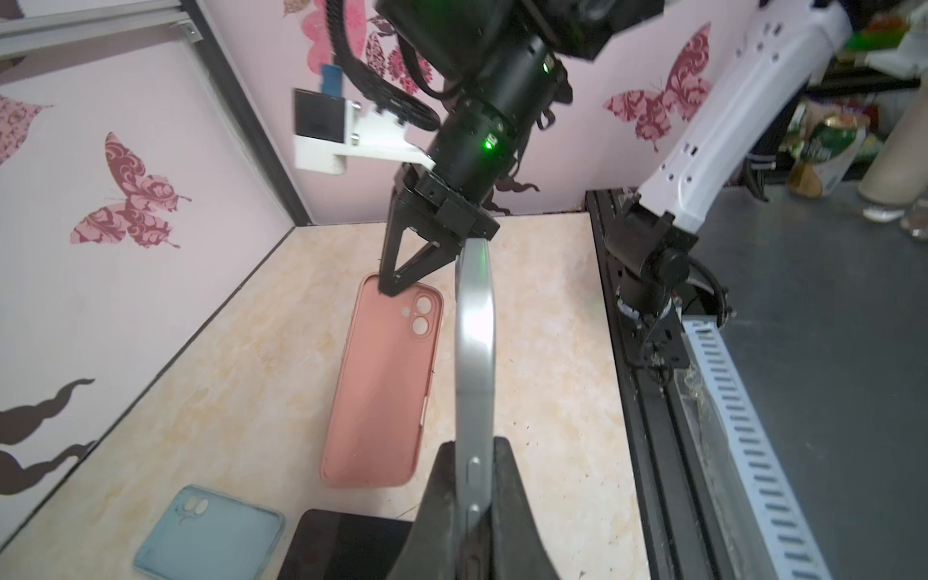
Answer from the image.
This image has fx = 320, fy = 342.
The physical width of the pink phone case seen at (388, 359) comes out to 3 in.
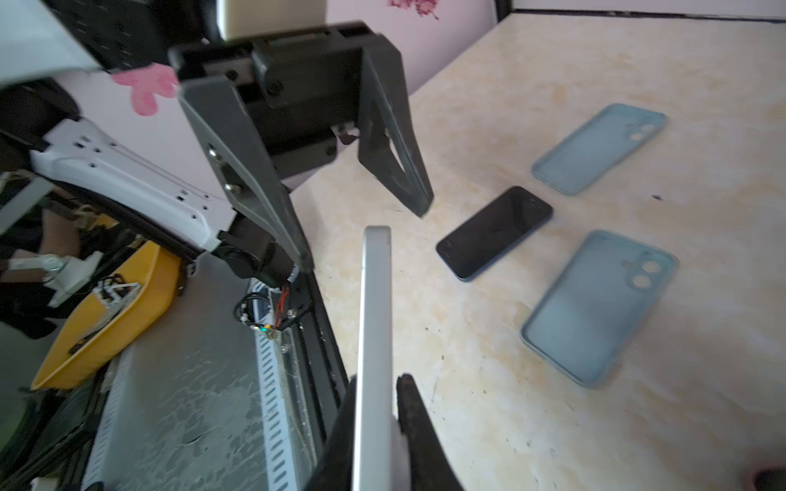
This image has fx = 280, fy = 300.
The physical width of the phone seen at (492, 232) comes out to 3 in.
